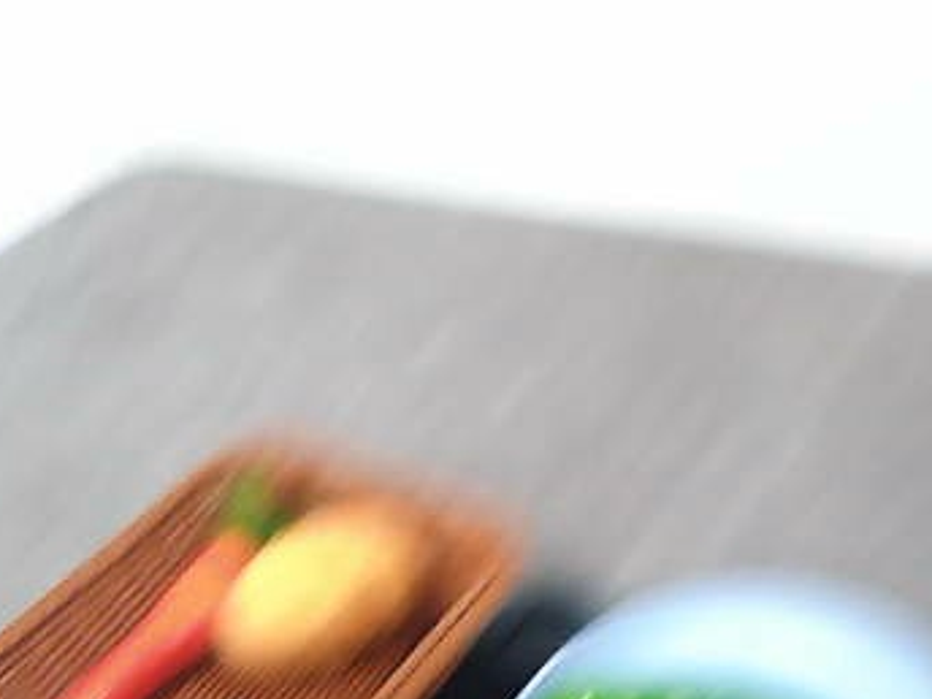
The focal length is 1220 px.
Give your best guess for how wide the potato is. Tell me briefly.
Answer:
6 centimetres
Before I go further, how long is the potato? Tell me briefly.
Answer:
Maybe 11 centimetres.
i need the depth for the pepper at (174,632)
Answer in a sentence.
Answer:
It's roughly 56 centimetres from the lens.
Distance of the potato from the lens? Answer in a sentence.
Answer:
It's about 54 centimetres away.
